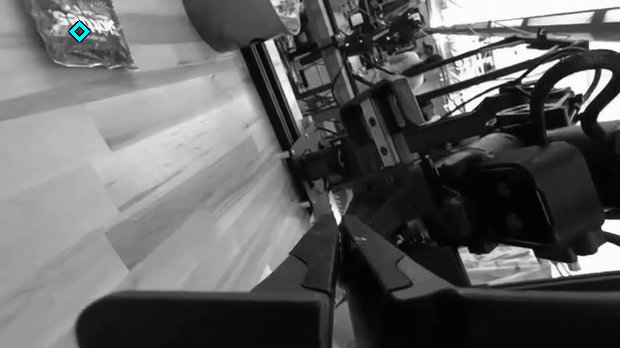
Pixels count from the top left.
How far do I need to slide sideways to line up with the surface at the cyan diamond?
Looks like 7.8 inches left.
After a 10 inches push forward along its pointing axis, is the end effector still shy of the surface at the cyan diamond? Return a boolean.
false
